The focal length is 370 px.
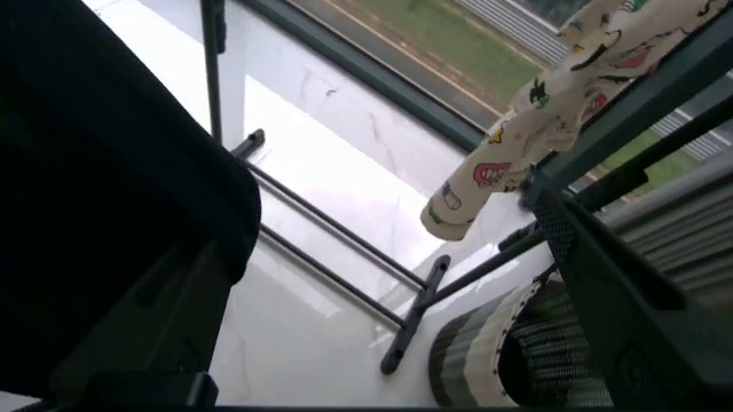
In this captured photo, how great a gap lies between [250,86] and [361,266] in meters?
0.709

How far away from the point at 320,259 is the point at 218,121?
44.0 centimetres

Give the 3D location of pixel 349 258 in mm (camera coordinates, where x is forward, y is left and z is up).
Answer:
(1044, 44, -151)

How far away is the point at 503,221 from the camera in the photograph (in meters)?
1.250

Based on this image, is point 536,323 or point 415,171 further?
point 415,171

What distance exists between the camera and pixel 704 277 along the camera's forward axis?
39.41 inches

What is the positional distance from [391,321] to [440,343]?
144 millimetres

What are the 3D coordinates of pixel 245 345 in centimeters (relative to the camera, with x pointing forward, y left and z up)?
(88.2, 28.7, -33.8)

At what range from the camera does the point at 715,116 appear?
15.25 inches

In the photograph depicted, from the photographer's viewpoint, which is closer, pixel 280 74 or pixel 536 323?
pixel 536 323

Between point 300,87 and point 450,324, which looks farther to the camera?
point 300,87

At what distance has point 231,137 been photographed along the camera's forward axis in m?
1.131

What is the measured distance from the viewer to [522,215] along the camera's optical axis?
50.82 inches

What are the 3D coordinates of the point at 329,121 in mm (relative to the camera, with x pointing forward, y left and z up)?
(1250, 122, 277)

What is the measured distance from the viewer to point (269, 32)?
4.540 feet

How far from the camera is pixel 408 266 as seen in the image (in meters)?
1.076

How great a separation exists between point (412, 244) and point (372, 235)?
0.125 m

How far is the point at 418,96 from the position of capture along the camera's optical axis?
4.466ft

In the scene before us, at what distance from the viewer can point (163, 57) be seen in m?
1.229

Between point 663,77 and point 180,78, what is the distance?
54.36 inches

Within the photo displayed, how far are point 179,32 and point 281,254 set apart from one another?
91.4cm
